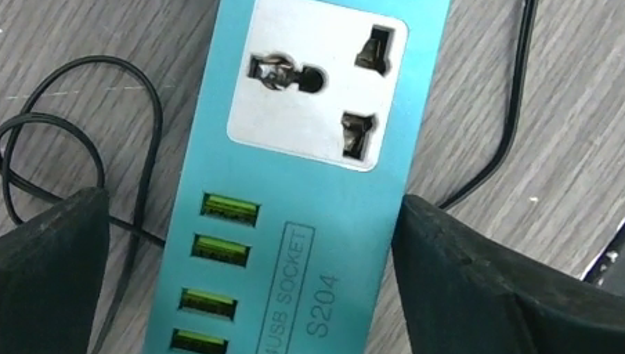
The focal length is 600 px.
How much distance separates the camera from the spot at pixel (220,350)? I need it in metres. It's about 0.135 metres away.
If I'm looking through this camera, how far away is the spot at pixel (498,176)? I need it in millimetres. It's about 169 millimetres away.
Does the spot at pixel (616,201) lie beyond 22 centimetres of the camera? Nope
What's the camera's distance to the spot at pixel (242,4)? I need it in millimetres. About 124 millimetres.
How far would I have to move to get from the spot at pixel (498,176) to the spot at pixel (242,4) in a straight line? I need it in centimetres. Roughly 8.7 centimetres in a straight line.
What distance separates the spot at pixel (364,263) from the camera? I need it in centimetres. That's 13.3 centimetres.
